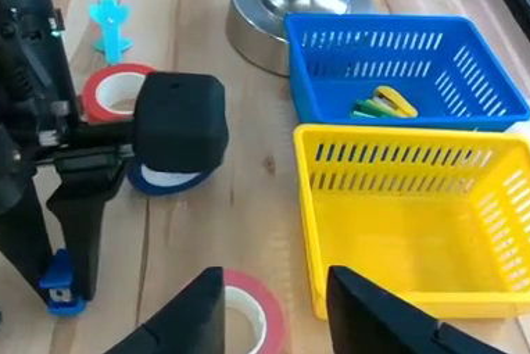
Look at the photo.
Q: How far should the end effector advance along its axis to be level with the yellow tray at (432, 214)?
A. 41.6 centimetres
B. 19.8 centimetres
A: B
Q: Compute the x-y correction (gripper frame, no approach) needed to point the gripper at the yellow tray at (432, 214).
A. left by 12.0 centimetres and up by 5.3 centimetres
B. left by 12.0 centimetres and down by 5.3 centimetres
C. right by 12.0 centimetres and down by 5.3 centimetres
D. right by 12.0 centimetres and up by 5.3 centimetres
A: C
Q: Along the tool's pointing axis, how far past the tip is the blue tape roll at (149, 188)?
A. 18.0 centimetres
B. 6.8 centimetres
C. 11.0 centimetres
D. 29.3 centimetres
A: A
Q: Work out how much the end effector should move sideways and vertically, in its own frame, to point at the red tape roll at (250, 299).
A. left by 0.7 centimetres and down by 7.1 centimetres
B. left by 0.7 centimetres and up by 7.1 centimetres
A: A
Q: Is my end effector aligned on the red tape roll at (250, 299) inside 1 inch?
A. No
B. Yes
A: A
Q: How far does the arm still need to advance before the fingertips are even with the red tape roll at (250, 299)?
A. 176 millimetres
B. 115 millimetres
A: B
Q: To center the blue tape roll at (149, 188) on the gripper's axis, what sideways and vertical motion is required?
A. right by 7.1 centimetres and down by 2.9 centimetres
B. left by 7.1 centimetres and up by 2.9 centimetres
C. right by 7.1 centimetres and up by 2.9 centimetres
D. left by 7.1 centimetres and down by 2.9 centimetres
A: D
